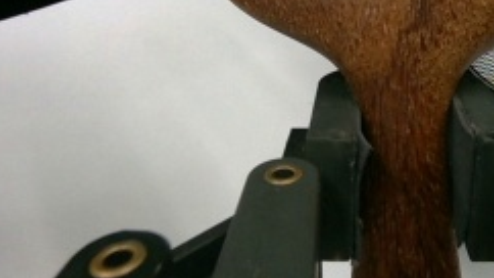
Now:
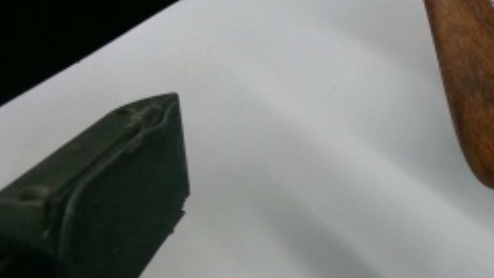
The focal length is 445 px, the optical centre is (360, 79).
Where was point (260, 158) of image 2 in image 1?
[208, 168]
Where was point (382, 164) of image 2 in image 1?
hidden
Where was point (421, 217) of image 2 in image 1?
out of view
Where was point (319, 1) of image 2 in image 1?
hidden
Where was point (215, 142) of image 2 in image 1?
[161, 138]
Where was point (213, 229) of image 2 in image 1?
hidden
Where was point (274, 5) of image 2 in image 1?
out of view
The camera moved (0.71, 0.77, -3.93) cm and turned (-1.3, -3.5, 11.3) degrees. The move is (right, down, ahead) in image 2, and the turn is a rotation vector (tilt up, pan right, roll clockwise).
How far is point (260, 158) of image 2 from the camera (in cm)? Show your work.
Same point in image 1: (208, 168)
Lens distortion: small
With the camera's turn undone = (208, 168) rotated by (1.3, 3.5, -11.3) degrees = (257, 181)
Shift in y = 181 - 158 = 23 px
Pixels from centre = 181 - 79 = 102 px
Depth = (focal length * move down - pixels from centre * move ahead) / shift = (445 * 0.77 - 102 * (-3.93)) / 23 = (342.65 - (-400.86)) / 23 = 743.51 / 23 = 32.3 cm
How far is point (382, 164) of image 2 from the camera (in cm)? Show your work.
Same point in image 1: hidden, so can't triangulate
Depth: about 29.7 cm
